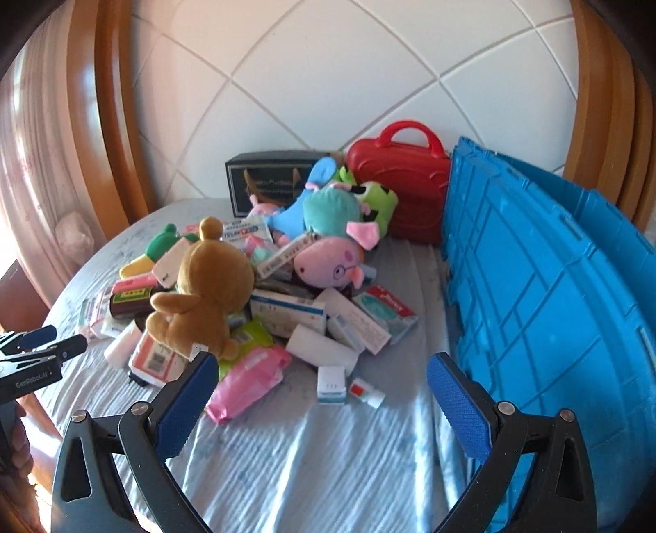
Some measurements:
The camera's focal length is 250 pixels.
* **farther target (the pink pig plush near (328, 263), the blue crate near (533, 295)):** the pink pig plush
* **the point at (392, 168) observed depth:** 486 millimeters
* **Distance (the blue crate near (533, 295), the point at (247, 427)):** 351 millimeters
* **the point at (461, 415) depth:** 72 millimeters
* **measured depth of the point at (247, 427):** 285 millimeters
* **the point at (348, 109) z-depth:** 551 millimeters
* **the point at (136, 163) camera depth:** 668 millimeters
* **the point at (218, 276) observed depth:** 296 millimeters
